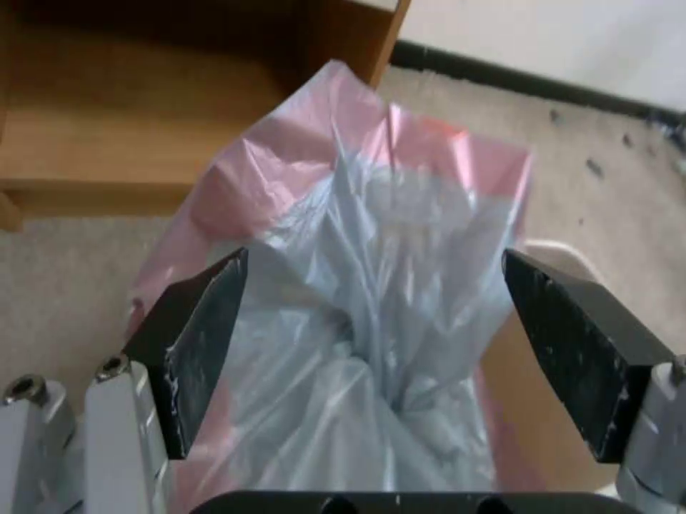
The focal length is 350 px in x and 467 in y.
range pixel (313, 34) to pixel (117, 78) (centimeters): 28
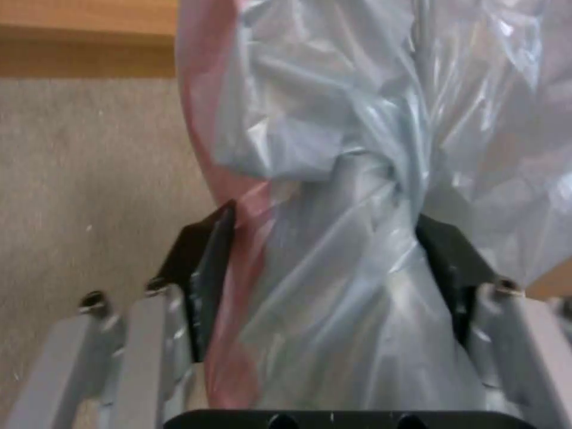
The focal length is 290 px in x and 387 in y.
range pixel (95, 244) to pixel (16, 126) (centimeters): 12
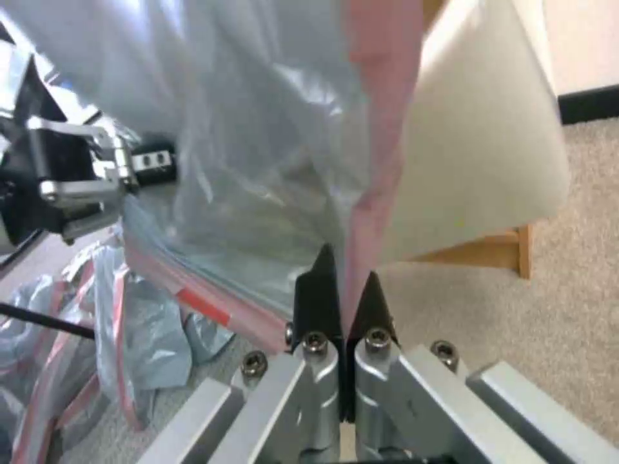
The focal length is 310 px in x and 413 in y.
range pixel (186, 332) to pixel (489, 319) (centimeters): 58
